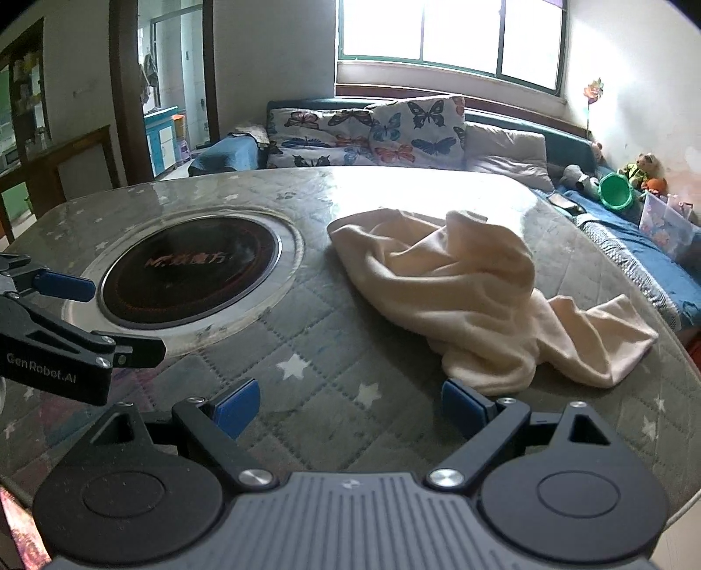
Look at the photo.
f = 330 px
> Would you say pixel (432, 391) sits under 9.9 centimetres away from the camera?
Nope
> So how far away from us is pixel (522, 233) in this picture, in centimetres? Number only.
43.2
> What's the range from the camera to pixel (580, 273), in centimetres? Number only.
35.9
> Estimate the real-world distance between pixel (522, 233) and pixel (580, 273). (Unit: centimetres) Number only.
11.1
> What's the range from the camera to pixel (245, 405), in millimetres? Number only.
117
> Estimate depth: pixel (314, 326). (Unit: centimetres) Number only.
27.7
